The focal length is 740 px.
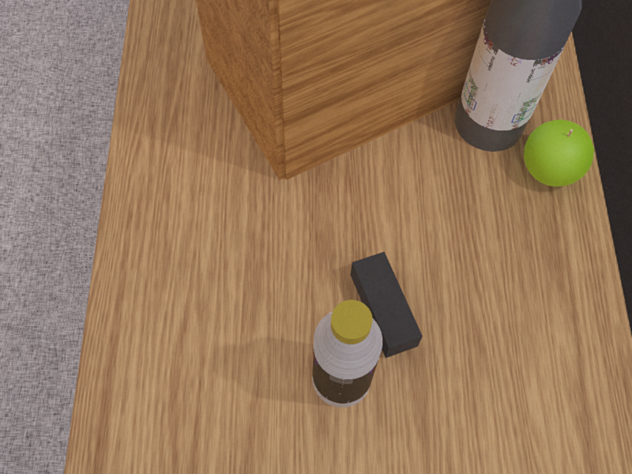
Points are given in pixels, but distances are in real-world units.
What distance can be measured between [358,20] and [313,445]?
14.43 inches

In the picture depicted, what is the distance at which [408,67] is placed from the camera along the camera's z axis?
711 millimetres

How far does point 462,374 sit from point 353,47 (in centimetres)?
31.2

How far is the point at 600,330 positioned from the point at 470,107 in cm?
25.2

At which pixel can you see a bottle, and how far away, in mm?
(345, 354), 557 mm

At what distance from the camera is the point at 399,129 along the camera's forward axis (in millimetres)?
804

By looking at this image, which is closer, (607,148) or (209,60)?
(209,60)

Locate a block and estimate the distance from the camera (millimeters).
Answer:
(385,303), 683 millimeters

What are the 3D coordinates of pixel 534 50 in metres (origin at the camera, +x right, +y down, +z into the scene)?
(0.190, -0.162, 0.647)

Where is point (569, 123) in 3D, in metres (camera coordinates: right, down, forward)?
(0.252, -0.113, 0.740)

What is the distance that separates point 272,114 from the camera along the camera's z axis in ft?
2.234

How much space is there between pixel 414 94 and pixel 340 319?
1.027 ft

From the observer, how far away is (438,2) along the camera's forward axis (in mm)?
646

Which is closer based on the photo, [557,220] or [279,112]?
[279,112]

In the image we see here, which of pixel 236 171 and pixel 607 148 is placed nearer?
pixel 236 171

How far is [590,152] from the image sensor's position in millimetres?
734

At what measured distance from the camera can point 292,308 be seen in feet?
2.339

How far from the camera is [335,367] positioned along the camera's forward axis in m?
0.570

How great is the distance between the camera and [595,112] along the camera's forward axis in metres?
1.657
